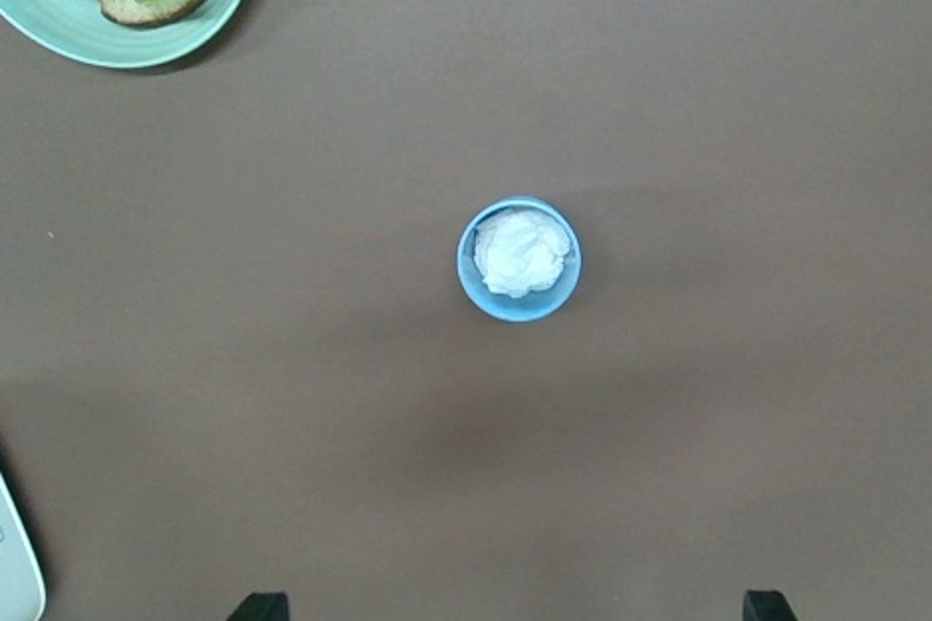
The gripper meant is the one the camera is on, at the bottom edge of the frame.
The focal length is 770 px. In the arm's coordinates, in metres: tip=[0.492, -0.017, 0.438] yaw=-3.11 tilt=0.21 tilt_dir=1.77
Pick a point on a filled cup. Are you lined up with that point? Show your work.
Filled cup: at (518, 256)
Going straight down, the gripper lands at: (530, 245)
Offset right in the picture ≈ -0.008 m
Offset up in the picture ≈ -0.007 m
Picture right, in the arm's axes = (cos(yaw), sin(yaw)) = (cos(-3.11), sin(-3.11)) = (-1.000, -0.032)
Picture up, in the arm's axes = (-sin(yaw), cos(yaw)) = (0.032, -1.000)
Move = offset right × picture right + offset up × picture up = -0.008 × (-1.000, -0.032) + (-0.007) × (0.032, -1.000) = (0.008, 0.007) m
Goal = tip + move = (0.492, -0.017) + (0.008, 0.007) = (0.500, -0.010) m
Distance to move = √(0.008² + 0.007²) = 0.011 m
Lined up (within 0.02 m)? 0.011 < 0.02, so yes
